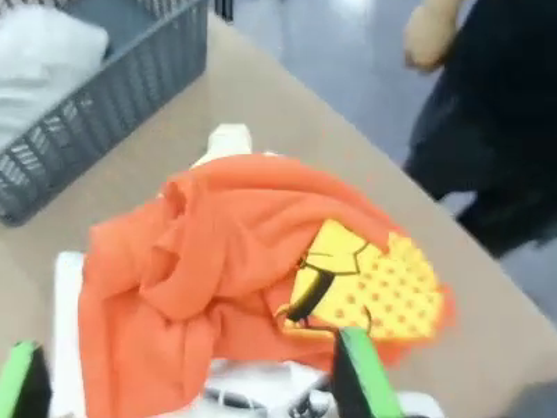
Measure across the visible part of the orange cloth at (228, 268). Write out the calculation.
Real size ≈ 14.3 cm
Edge pixels: (201, 166), (252, 360)
Size in pixels = sqrt((252 - 201)^2 + (360 - 166)^2) = 201 px
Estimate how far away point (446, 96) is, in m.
0.65
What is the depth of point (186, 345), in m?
0.32
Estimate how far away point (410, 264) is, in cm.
35.0
